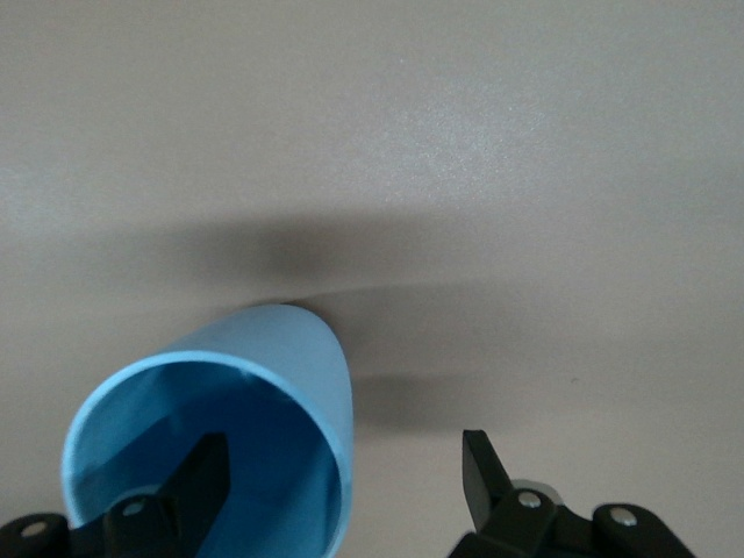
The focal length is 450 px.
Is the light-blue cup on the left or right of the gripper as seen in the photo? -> left
